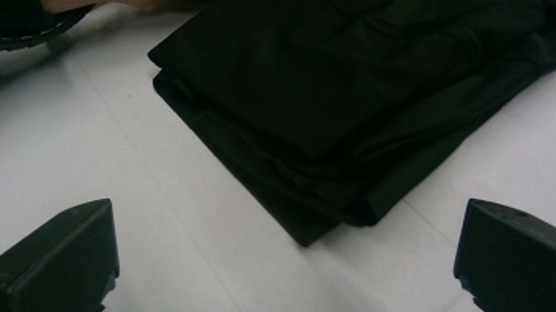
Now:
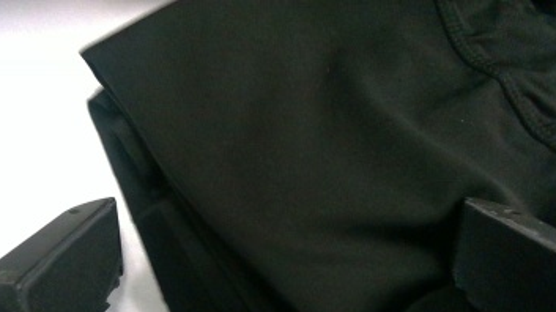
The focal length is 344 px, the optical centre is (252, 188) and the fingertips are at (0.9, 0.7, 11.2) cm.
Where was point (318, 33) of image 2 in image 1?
[265, 18]
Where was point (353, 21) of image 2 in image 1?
[282, 9]
